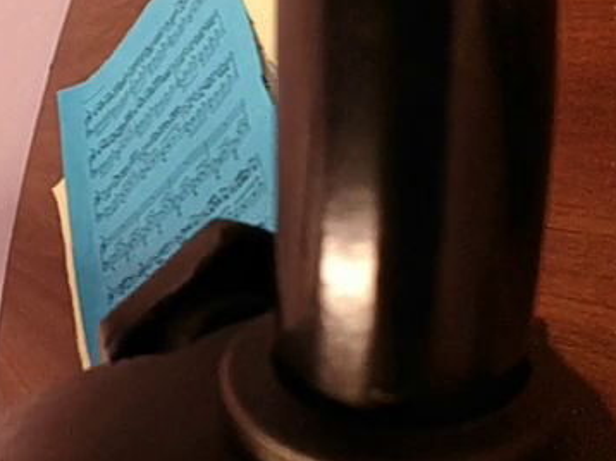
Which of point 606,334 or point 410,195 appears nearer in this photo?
point 410,195

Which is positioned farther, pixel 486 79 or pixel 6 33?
pixel 6 33

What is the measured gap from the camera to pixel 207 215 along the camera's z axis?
318 mm

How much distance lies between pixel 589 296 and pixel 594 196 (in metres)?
0.03

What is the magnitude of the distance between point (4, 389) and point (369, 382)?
57.9cm

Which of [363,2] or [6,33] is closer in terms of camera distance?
[363,2]

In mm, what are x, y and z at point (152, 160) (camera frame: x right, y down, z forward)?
(-101, -45, 369)

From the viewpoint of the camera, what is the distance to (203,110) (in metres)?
0.34

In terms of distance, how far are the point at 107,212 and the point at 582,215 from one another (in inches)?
12.60

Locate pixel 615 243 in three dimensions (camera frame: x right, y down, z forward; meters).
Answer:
(0.099, 0.006, 0.171)

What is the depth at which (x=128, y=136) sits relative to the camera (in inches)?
15.83

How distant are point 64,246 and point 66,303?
0.05 m

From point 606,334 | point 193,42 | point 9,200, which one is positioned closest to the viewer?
point 606,334

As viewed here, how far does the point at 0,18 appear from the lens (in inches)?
22.52

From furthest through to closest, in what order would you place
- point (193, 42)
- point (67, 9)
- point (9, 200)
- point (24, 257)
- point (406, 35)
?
1. point (9, 200)
2. point (67, 9)
3. point (24, 257)
4. point (193, 42)
5. point (406, 35)

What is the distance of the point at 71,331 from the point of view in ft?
1.39

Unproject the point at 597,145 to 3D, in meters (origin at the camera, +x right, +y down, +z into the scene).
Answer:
(0.098, -0.027, 0.179)

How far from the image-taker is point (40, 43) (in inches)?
24.03

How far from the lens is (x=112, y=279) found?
379 millimetres

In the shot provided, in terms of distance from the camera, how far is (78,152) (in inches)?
17.39

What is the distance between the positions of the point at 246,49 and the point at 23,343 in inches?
14.20

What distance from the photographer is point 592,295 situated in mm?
174

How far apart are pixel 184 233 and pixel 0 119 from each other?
15.81 inches
